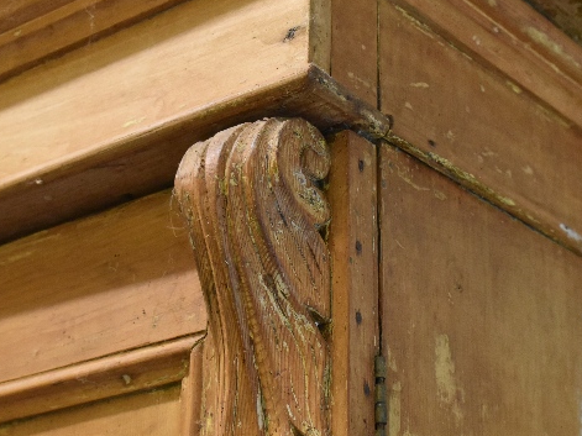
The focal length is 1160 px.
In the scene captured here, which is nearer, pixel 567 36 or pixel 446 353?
pixel 446 353

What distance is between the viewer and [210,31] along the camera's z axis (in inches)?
26.6

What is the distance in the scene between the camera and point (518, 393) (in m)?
0.69

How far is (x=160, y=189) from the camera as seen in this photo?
0.73 m

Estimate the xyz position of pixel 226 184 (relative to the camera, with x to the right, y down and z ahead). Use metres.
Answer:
(-0.03, -0.02, 0.60)

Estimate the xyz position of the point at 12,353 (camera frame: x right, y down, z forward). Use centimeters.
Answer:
(-18, 9, 75)

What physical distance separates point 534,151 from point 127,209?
274mm

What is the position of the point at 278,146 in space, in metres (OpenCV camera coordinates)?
(-0.01, -0.04, 0.60)

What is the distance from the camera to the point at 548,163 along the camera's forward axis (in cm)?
79

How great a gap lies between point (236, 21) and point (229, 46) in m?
0.02

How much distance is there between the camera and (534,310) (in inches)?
28.8

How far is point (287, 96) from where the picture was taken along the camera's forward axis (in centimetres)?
62

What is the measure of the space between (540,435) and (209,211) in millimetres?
259

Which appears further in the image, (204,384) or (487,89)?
(487,89)

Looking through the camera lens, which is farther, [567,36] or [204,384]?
[567,36]

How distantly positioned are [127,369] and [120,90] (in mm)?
170

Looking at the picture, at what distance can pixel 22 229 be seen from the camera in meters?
0.79

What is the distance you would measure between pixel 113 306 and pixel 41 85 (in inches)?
6.3

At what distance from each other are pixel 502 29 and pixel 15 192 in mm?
333

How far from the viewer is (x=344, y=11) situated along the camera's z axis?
65 cm

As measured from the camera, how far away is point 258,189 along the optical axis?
585mm
